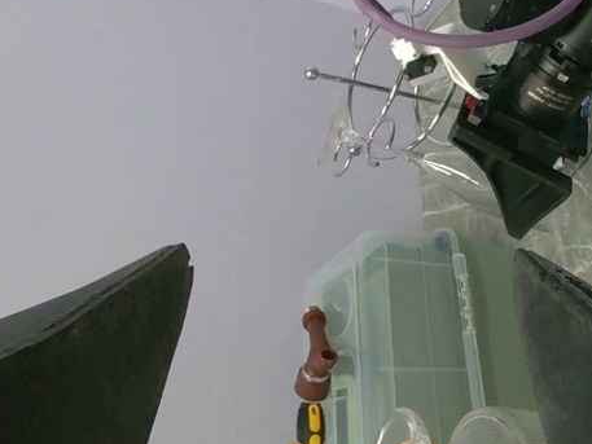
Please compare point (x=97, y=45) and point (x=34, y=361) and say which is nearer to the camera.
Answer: Point (x=34, y=361).
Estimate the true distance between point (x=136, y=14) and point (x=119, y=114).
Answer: 17.2 cm.
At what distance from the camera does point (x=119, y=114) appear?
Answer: 78.0 cm.
